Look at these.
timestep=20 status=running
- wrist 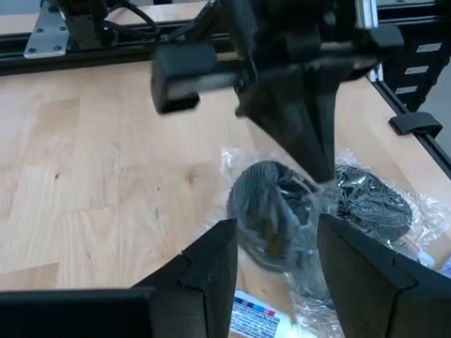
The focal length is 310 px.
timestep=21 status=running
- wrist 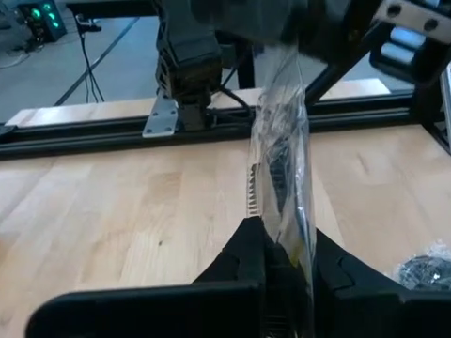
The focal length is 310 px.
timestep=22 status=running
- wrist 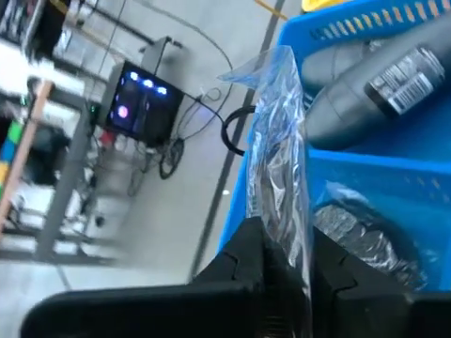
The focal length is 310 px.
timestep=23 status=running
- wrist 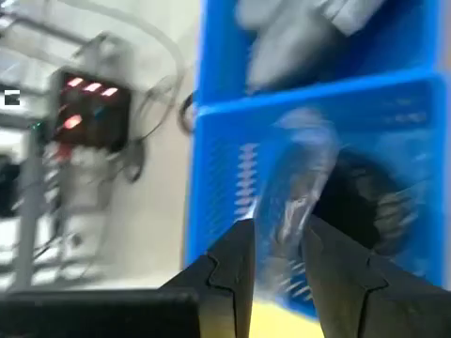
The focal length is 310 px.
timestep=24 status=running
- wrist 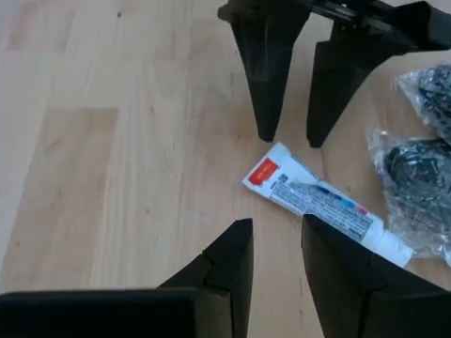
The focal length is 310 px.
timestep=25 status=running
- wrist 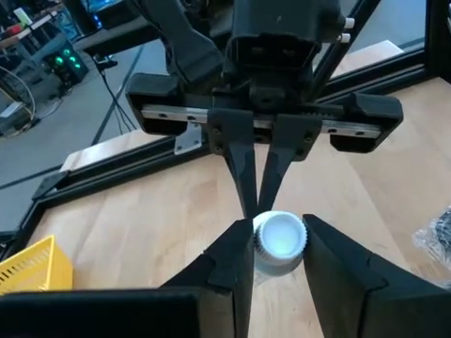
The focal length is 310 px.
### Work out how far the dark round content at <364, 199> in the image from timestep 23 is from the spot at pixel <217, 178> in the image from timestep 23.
Around 10.1 cm.

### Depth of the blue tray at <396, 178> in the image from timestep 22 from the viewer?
Around 16.2 cm.

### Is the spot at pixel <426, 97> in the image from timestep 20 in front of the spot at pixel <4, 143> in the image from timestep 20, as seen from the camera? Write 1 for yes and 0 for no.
0

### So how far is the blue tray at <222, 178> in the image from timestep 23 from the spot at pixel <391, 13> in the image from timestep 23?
Around 15.0 cm.

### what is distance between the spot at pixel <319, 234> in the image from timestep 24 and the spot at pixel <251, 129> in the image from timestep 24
Around 13.4 cm.

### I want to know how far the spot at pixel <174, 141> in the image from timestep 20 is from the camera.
Around 33.6 cm.

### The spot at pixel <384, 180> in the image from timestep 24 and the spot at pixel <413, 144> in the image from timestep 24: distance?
Around 3.7 cm.

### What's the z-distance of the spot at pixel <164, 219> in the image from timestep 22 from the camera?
Around 207.0 cm.

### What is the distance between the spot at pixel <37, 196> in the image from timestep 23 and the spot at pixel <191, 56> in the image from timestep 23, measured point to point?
Around 148.9 cm.

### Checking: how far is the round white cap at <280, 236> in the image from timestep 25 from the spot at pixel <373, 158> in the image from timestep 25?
Around 33.5 cm.

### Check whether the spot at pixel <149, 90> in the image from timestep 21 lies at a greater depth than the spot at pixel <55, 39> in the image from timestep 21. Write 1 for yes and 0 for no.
0

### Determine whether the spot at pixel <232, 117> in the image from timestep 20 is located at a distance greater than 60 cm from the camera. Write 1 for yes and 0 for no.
0

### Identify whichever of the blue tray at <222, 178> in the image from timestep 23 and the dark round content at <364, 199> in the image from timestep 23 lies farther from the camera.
The blue tray.

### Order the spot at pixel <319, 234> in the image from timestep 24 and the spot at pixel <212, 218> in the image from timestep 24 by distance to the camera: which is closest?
The spot at pixel <319, 234> in the image from timestep 24.

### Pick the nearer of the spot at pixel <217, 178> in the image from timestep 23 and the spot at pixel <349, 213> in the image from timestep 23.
The spot at pixel <349, 213> in the image from timestep 23.

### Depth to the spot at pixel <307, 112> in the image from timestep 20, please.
Around 19.3 cm.

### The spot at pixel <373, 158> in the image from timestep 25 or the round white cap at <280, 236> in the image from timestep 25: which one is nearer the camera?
The round white cap at <280, 236> in the image from timestep 25.

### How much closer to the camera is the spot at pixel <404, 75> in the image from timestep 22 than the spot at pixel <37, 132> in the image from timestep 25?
349.9 cm.

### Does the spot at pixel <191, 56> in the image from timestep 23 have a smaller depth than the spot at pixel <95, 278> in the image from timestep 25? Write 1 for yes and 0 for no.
0

